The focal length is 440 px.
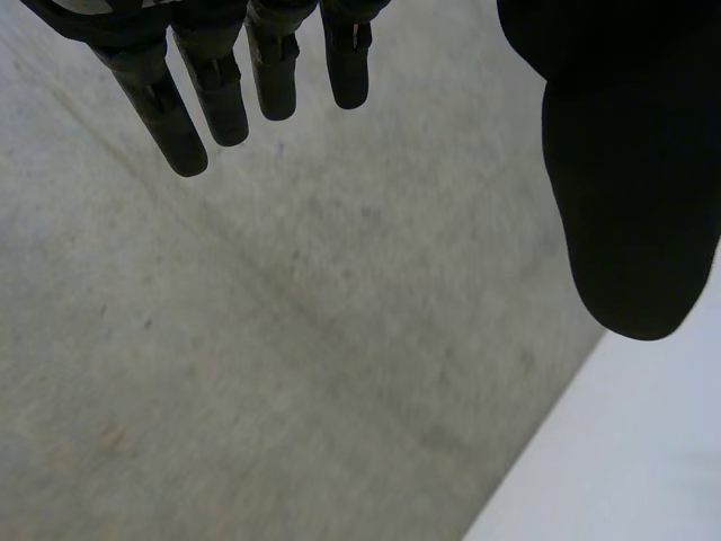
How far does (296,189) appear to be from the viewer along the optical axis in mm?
677

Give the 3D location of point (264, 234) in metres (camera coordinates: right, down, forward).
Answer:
(-0.142, -0.057, 0.646)

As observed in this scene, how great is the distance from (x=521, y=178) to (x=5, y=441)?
0.818 metres

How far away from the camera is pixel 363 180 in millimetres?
703

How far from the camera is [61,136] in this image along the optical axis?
2.071 ft

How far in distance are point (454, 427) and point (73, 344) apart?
1.679 feet

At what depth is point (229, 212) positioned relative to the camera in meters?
0.646

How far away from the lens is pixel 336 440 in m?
0.580

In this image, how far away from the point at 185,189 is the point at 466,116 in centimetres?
49.0

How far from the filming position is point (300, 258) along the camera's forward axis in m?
0.645

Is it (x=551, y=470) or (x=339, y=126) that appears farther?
(x=339, y=126)

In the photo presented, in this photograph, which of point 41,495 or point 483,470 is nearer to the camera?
point 41,495

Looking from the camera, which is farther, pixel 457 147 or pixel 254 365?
pixel 457 147

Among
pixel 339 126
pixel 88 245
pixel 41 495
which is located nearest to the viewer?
pixel 41 495

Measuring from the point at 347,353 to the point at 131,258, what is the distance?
323mm

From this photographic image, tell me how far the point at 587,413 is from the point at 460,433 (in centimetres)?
16.6

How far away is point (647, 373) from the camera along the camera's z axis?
51.9 centimetres

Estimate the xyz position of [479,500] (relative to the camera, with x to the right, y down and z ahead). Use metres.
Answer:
(0.158, 0.305, 0.590)

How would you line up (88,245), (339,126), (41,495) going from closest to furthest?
(41,495)
(88,245)
(339,126)

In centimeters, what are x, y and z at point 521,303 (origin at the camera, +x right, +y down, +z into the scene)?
(24.9, 4.6, 69.1)

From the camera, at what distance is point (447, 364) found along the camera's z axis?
63.9 centimetres

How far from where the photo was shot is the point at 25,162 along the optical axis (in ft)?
2.001

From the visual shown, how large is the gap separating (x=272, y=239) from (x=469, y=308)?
312 millimetres
